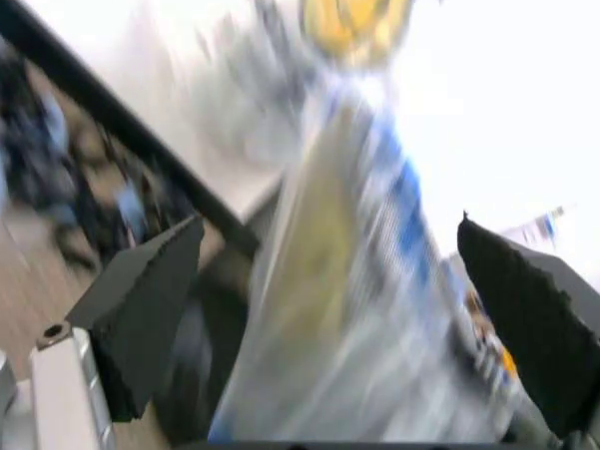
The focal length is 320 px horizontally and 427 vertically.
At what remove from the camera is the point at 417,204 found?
0.37 meters

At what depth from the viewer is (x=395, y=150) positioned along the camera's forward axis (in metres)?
0.35

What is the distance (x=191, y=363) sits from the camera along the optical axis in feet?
1.62

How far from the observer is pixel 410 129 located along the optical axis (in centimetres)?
51.0

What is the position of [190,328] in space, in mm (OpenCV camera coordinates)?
(-172, 122, 507)

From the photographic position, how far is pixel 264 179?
0.58 m

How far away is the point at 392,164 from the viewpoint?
34.7cm

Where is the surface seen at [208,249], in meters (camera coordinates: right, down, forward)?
(-0.167, 0.034, 0.591)

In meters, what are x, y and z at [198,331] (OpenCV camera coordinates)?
(-0.164, 0.129, 0.520)

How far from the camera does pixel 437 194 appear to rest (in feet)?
2.00

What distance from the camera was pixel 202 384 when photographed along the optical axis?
495mm

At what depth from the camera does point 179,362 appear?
47.3 centimetres
